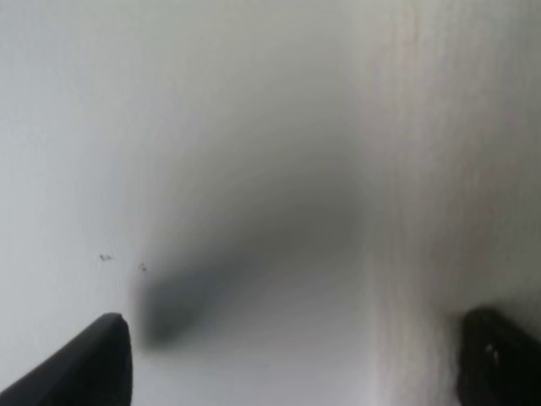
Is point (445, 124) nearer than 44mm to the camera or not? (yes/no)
no

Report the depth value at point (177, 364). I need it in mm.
It's about 126mm away.

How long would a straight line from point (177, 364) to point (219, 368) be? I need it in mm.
Looks like 10mm.

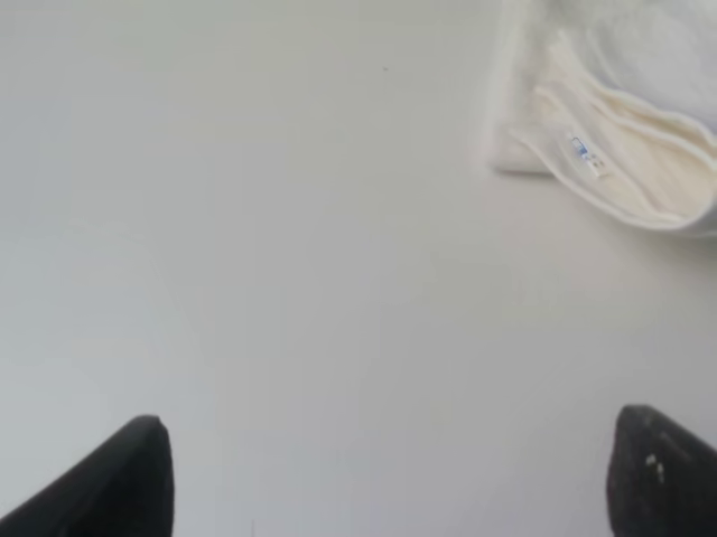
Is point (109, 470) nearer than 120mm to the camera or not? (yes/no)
yes

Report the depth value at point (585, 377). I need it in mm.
It's about 367mm away.

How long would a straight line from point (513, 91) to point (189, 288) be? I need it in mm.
Looks like 236mm.

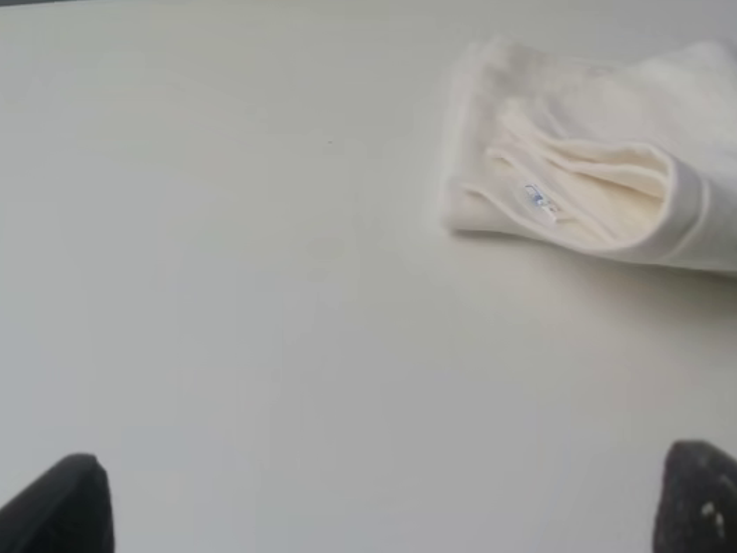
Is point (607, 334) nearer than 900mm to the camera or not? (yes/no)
yes

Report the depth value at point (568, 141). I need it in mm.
It's about 473mm away.

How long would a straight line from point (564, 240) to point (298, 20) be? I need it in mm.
Looks like 289mm.

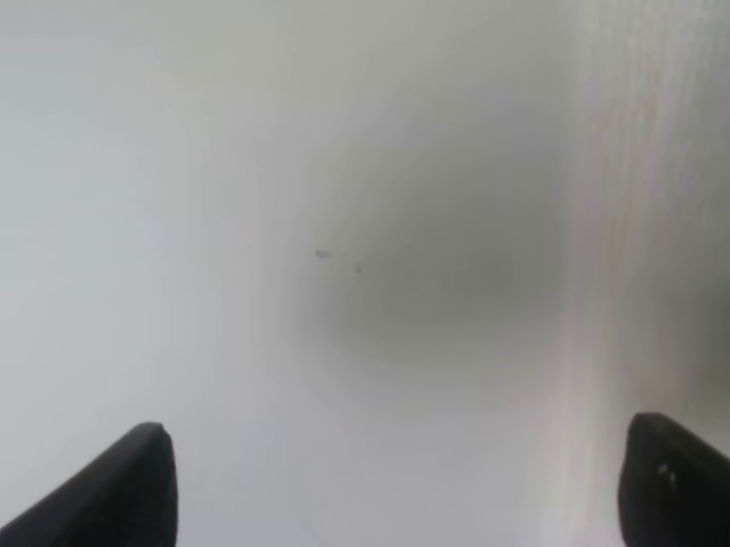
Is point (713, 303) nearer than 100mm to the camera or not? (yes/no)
no

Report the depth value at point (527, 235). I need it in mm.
It's about 143mm away.

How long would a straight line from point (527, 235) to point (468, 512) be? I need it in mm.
Looks like 66mm.

